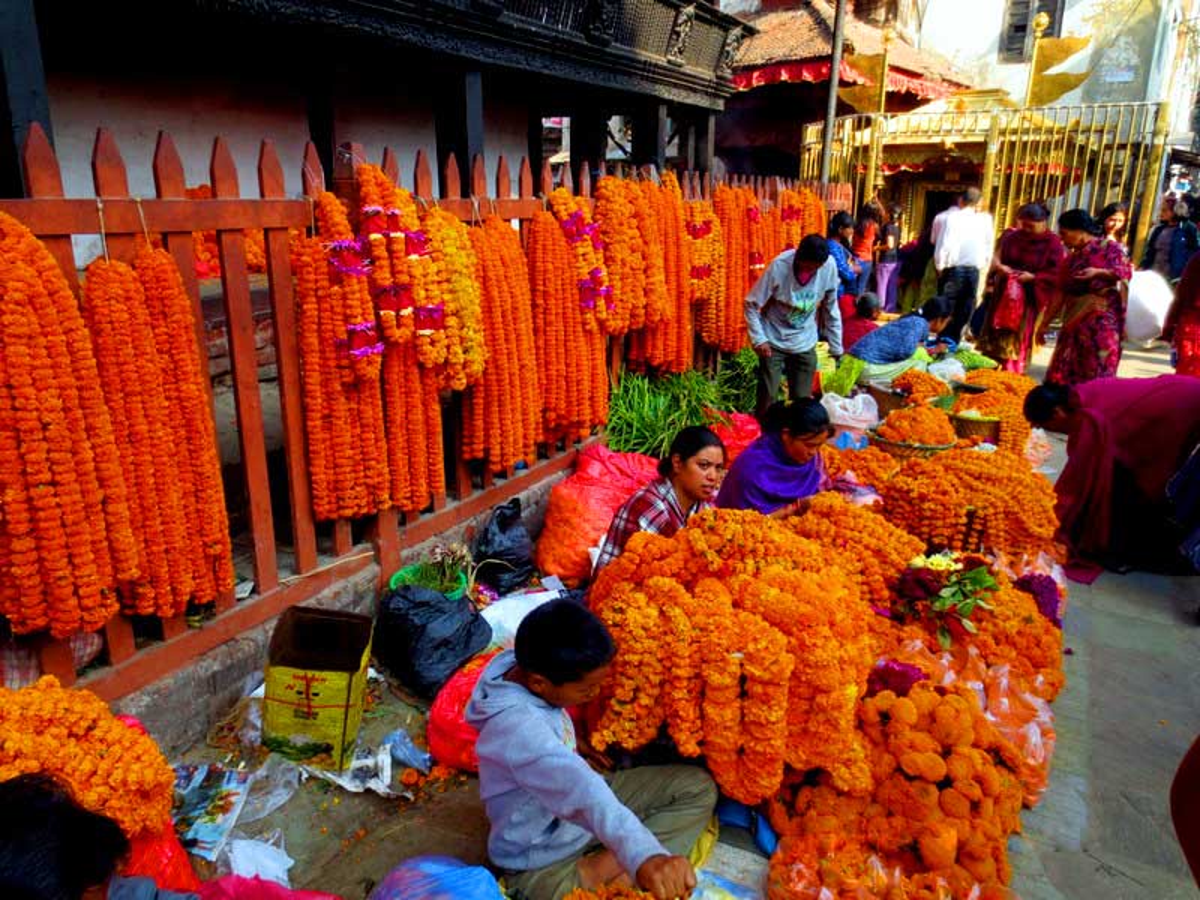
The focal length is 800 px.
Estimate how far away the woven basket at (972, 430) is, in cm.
613.3
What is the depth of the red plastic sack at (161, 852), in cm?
222.1
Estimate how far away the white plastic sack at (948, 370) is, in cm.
733.2
